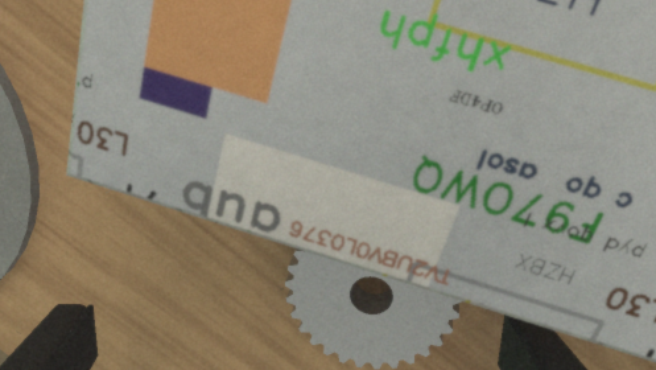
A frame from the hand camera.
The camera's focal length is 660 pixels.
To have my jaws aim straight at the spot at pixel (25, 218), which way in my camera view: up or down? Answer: up
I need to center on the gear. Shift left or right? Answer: right
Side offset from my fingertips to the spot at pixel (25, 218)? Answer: left by 0.07 m
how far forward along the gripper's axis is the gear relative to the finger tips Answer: ~0.01 m
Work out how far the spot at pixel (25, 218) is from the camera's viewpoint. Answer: ~0.17 m
